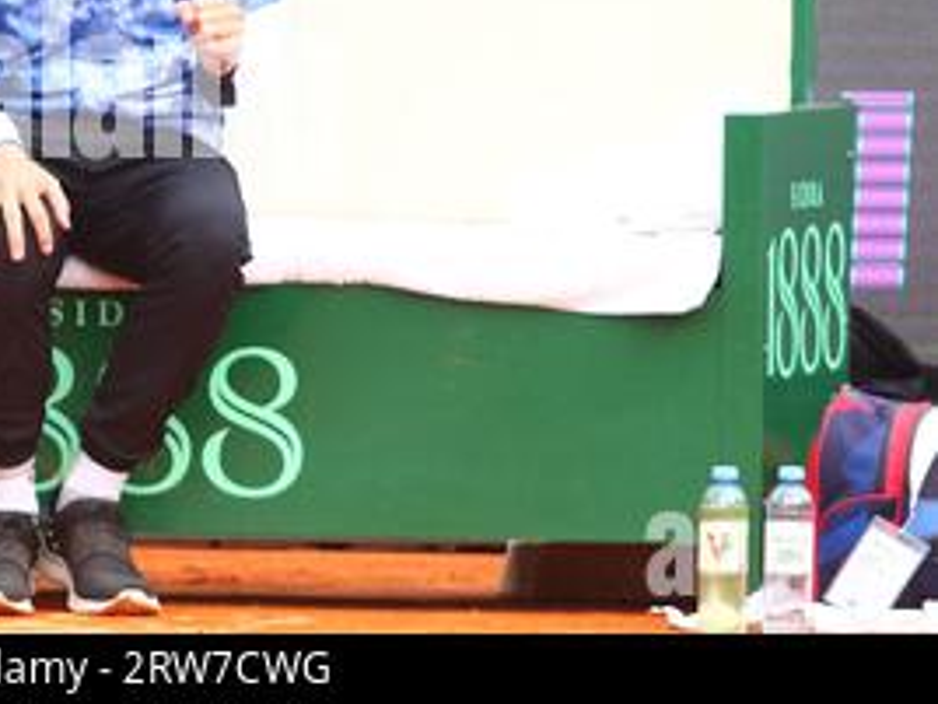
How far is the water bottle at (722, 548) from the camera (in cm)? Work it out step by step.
Endpoints: (724, 464), (720, 631)
Physical span ~ 28.5 cm
Apparent span = sqrt((724 - 720)**2 + (631 - 464)**2) = 167 px
Focal length ~ 9240 px
Distance = focal length * physical span / apparent span = 9240 * 28.5 / 167 = 1576.9 cm
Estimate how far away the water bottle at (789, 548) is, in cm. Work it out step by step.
Endpoints: (794, 464), (786, 630)
Physical span ~ 28.6 cm
Apparent span = sqrt((794 - 786)**2 + (630 - 464)**2) = 166 px
Distance = focal length * physical span / apparent span = 9240 * 28.6 / 166 = 1592.0 cm
